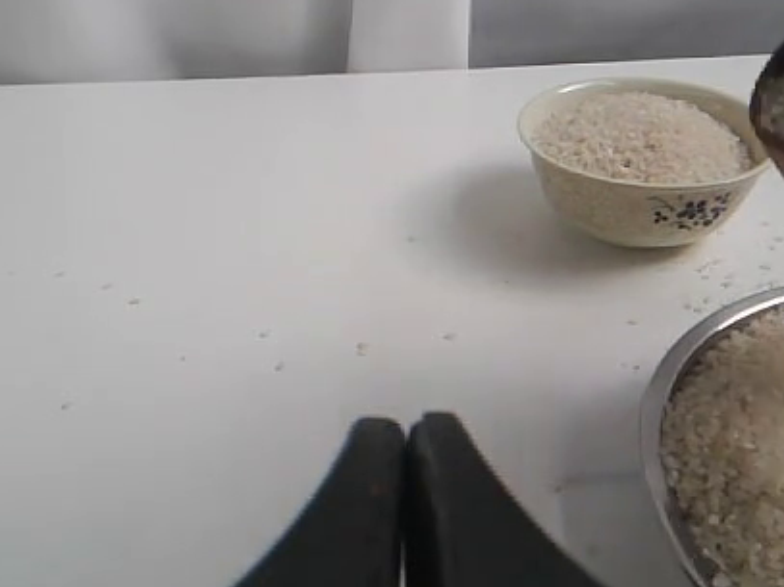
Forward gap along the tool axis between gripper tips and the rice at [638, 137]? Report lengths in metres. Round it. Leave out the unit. 0.38
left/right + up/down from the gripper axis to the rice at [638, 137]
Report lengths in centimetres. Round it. right: 12, down: 4
